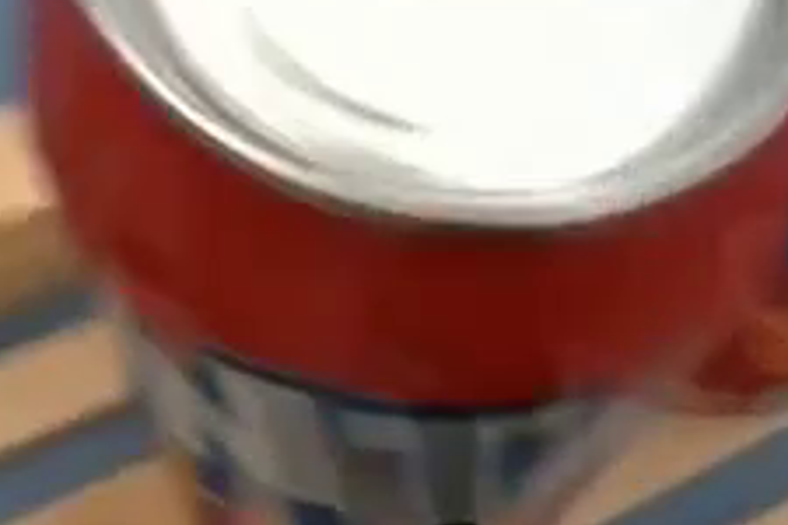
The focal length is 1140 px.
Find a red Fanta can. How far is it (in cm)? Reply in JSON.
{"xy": [439, 8], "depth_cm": 7.7}
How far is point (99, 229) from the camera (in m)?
0.086
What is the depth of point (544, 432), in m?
0.094
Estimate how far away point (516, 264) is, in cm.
7.7
